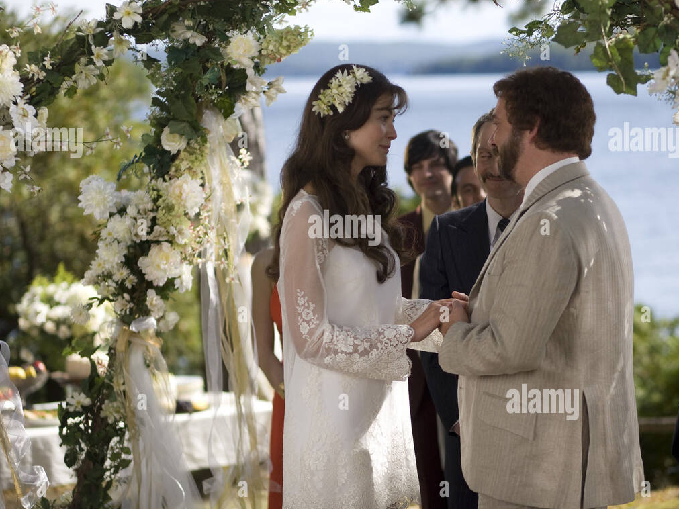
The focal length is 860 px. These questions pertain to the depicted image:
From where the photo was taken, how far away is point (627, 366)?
2620 mm

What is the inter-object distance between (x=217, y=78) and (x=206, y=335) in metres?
0.99

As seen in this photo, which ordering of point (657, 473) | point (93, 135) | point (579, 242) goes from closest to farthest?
point (579, 242) → point (657, 473) → point (93, 135)

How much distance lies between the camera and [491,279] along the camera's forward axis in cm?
264

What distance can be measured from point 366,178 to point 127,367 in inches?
46.4

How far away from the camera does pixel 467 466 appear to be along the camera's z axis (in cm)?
269

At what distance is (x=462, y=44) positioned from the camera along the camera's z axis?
35.7 metres

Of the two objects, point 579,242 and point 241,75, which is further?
point 241,75

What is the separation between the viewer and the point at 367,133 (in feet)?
10.3

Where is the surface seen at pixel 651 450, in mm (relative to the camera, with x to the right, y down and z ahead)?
(2500, 1567, 6840)

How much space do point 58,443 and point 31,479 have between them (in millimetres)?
1371

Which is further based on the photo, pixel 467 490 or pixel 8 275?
pixel 8 275

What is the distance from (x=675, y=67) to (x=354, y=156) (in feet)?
3.79

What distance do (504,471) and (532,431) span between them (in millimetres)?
155

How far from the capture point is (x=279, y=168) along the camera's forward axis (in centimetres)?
329

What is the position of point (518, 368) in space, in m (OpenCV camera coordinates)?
(0.53, 0.34, 2.54)

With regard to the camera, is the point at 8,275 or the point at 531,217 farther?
the point at 8,275

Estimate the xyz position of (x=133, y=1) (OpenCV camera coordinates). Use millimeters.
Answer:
(-741, -911, 3090)

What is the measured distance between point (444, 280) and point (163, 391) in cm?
128

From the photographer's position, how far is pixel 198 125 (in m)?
3.21

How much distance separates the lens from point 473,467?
266 centimetres

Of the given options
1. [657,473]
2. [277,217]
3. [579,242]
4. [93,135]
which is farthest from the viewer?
[93,135]

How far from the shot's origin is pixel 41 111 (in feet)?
10.5
